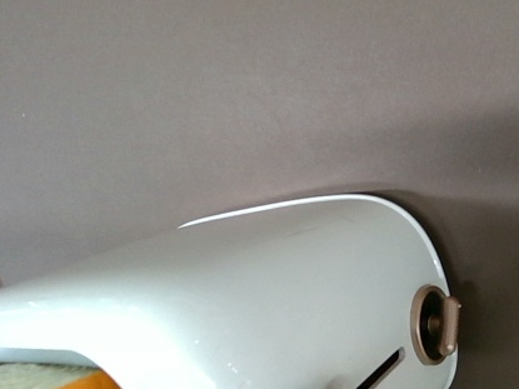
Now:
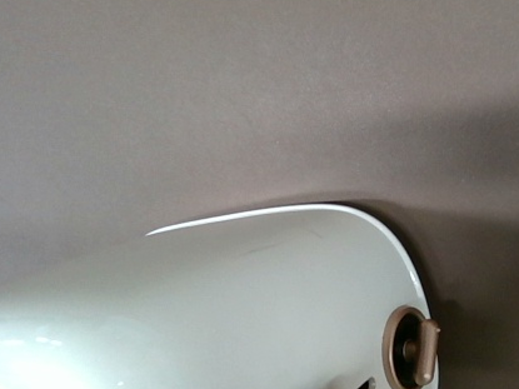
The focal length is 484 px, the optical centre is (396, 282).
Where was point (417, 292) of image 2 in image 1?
[438, 272]
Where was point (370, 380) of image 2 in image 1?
[400, 350]
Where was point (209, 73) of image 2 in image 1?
[240, 75]
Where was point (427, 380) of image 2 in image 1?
[449, 351]
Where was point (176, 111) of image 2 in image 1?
[208, 111]
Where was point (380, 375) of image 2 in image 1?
[409, 346]
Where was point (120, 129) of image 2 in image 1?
[152, 129]
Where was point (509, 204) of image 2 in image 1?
out of view
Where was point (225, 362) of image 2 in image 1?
[284, 325]
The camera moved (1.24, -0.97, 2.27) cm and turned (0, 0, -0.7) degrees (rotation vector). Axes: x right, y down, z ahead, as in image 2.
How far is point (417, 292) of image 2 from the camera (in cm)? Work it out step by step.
Match in image 1: (438, 272)
Lens distortion: small
Without the rotation = (438, 272) rotated by (0, 0, 0.7) degrees = (438, 273)
Parallax in x = 438 - 417 = 21 px
Pixels from centre = 438 - 396 = 42 px
Depth = (focal length * move right - pixels from centre * move ahead) / parallax = (484 * 1.24 - 42 * 2.27) / 21 = (600.16 - 95.34) / 21 = 504.82 / 21 = 24.0 cm
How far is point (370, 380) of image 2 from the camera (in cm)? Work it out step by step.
Match in image 1: (400, 350)
Lens distortion: small
Without the rotation = (400, 350) rotated by (0, 0, 0.7) degrees = (399, 350)
Parallax in y = 350 - 380 = -30 px
Pixels from centre = 350 - 282 = 68 px
Depth = (focal length * move down - pixels from centre * move ahead) / parallax = (484 * (-0.97) - 68 * 2.27) / (-30) = (-469.48 - 154.36) / (-30) = -623.84 / (-30) = 20.8 cm
